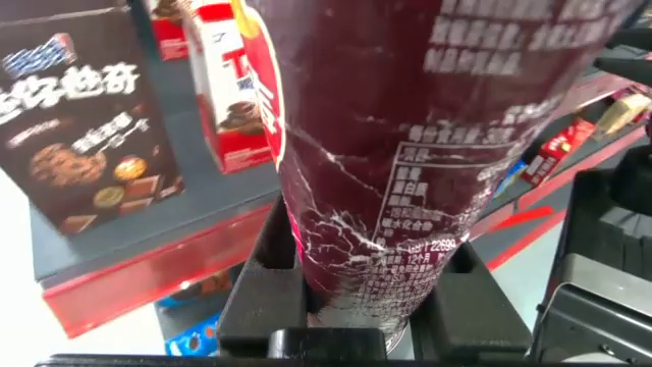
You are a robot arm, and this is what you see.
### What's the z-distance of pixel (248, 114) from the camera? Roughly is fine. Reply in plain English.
Around 0.26 m.

